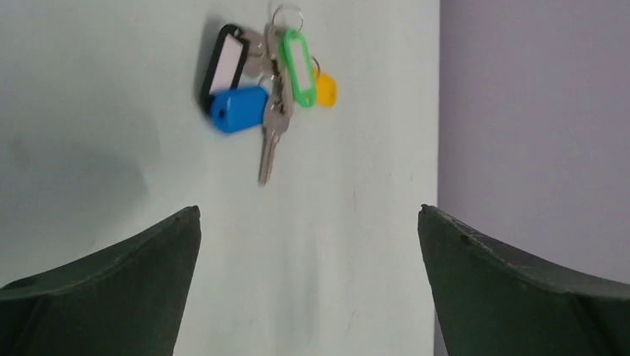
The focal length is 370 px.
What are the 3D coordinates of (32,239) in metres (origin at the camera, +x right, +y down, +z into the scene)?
(-0.094, 0.020, 0.120)

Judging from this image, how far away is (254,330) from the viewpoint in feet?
0.71

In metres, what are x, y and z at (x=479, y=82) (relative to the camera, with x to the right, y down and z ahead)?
(0.231, -0.134, 0.511)

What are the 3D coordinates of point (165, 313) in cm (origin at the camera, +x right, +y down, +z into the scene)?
(-4.7, 4.2, 11.4)

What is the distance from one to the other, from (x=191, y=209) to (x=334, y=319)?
19.7 cm

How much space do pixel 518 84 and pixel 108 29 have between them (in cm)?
50.2

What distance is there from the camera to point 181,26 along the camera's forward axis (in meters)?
0.16

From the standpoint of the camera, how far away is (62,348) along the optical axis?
0.07m

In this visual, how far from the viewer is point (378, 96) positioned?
0.33 metres

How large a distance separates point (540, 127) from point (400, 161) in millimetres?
232

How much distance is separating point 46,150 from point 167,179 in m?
0.05

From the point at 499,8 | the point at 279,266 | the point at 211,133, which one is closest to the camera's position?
the point at 211,133

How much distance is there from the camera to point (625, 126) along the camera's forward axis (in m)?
0.44

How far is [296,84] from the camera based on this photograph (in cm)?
21.9

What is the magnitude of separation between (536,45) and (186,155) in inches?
19.04

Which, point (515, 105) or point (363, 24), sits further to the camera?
point (515, 105)

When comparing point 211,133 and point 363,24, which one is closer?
point 211,133

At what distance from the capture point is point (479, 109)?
1.703 ft

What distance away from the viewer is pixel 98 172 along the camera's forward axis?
0.14 m

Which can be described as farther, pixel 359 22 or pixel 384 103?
pixel 384 103

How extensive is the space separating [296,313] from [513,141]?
40.9cm

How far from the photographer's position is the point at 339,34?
0.878 ft

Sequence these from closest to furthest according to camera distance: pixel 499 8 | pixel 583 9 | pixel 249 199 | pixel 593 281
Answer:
pixel 593 281
pixel 249 199
pixel 583 9
pixel 499 8
